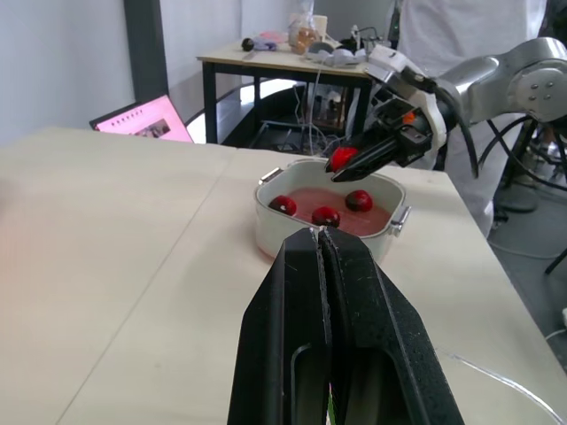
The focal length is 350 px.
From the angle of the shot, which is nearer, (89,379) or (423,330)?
(423,330)

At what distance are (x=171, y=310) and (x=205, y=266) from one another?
0.067 meters

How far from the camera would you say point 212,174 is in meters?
0.570

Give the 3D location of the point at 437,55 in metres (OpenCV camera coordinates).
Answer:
(0.410, -0.426, 0.944)

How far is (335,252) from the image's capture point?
0.249ft

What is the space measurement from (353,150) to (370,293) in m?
0.307

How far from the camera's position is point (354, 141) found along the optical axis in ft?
1.200

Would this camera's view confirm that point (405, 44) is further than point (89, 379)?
Yes

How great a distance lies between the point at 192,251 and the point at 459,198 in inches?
16.65

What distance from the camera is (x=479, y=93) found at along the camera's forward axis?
353mm

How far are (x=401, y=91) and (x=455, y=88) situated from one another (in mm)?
61

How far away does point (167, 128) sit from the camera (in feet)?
3.301

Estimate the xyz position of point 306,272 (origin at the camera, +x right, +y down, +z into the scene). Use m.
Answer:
(0.004, 0.012, 0.071)

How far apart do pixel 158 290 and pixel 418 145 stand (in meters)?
0.291

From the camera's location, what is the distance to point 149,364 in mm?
277

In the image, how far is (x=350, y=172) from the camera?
0.356 metres

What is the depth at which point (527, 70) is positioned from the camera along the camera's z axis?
13.00 inches

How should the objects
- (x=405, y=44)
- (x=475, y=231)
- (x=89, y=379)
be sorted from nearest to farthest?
(x=89, y=379) < (x=475, y=231) < (x=405, y=44)

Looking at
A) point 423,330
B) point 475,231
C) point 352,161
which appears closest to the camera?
point 423,330

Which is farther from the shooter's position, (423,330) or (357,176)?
(357,176)

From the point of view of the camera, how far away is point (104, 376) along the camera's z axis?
0.870 ft

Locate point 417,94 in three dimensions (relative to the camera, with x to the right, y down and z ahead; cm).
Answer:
(12.4, -11.0, 32.7)

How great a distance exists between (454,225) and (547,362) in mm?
208
